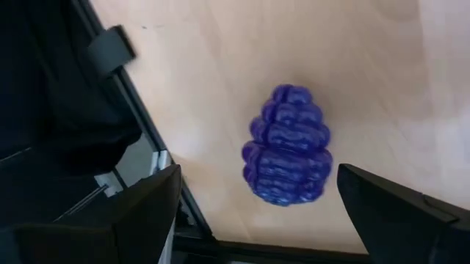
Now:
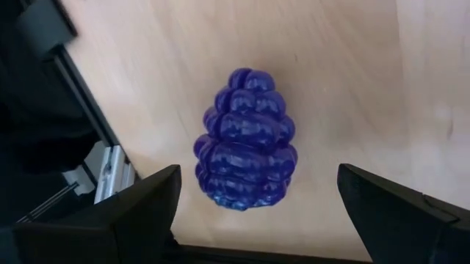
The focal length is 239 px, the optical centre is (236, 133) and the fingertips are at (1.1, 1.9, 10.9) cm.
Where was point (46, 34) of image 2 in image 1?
[110, 58]
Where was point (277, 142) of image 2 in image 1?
[316, 148]
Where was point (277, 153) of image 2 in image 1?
[316, 156]
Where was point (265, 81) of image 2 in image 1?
[305, 95]
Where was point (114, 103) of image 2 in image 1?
[162, 111]
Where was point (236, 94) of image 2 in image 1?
[281, 107]
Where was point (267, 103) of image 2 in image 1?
[308, 115]
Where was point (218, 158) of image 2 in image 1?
[266, 161]
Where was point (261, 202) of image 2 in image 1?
[302, 199]
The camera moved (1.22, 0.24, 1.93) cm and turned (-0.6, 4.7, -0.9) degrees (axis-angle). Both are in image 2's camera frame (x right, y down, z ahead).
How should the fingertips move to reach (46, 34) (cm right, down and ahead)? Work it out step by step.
Match in image 1: (110, 58)
Lens distortion: small
With the camera's turn undone = (110, 58) rotated by (0.6, -4.7, 0.9) degrees = (85, 49)
Shift in x = 85 − 46 = 39 px
Pixels from centre = 85 − 236 = -151 px
Depth = (focal length × move right − pixels from centre × move ahead) / shift = (239 × 1.22 − (-151) × 1.93) / 39 = (291.58 − (-291.43)) / 39 = 583.01 / 39 = 14.9 cm
Right of the camera ≈ -12.0 cm
Down from the camera ≈ -6.2 cm
From the fingertips = (right, down, depth) − fingertips = (-12.0, -6.2, 14.9) − (1.1, 1.9, 10.9) = (-13.1, -8.1, 4.0) cm
Between the fingers? no
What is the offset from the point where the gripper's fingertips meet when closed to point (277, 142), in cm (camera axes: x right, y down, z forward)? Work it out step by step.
Match in image 1: (316, 148)
Lens distortion: small, but there's too little parallax to triangulate reliably
Depth by eye ≈ 9.7 cm
Right of the camera = (x − centre x) × depth / focal length = (277 − 236) × 9.7 / 239 = 1.7 cm
Down from the camera = (y − centre y) × depth / focal length = (142 − 133) × 9.7 / 239 = 0.4 cm
From the fingertips = (right, down, depth) − fingertips = (1.7, 0.4, 9.7) − (1.1, 1.9, 10.9) = (0.6, -1.5, -1.2) cm
Between the fingers? no
